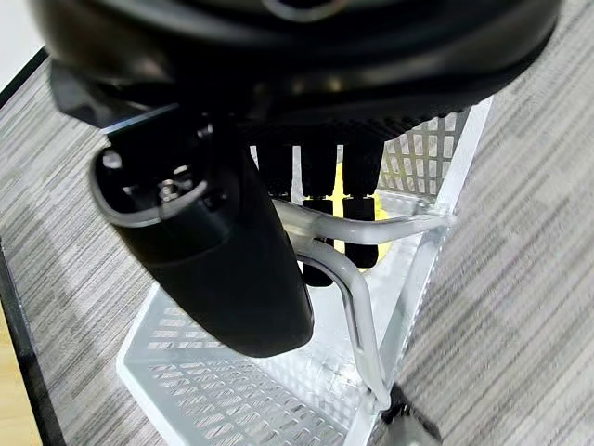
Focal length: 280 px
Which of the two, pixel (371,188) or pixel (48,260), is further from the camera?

Pixel (48,260).

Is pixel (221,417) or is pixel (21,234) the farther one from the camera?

Pixel (21,234).

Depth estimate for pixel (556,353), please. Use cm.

48.3 cm.

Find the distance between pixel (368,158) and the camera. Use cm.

11.3 cm.

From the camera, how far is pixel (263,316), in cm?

7.5 cm.

